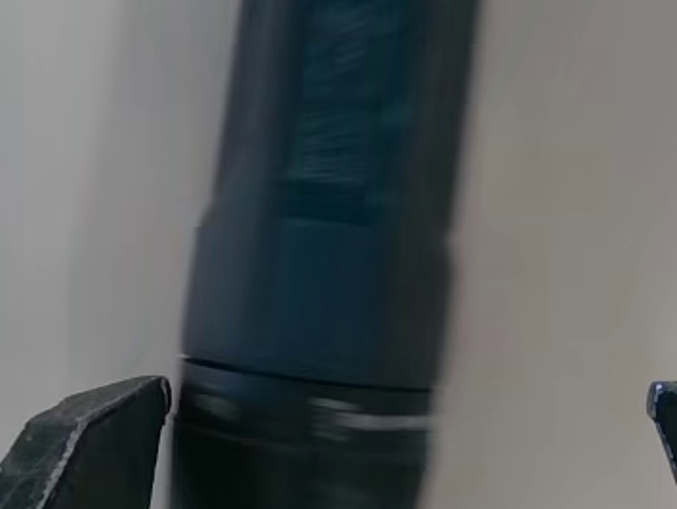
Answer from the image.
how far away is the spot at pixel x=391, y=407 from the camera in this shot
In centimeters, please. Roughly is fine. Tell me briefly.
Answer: From the viewpoint of this photo, the spot at pixel x=391, y=407 is 9 centimeters away.
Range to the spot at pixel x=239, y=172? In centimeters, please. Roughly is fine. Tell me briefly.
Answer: The estimated depth of the spot at pixel x=239, y=172 from the camera is 9 centimeters.
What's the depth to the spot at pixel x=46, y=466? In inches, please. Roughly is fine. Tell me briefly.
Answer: The spot at pixel x=46, y=466 is at a depth of 3 inches.
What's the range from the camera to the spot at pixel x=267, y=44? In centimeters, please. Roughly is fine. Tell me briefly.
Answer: The spot at pixel x=267, y=44 lies at roughly 9 centimeters from the camera.
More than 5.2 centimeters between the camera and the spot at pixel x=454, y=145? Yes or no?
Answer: Yes.
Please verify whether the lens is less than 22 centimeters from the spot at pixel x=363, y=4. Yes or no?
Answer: Yes.
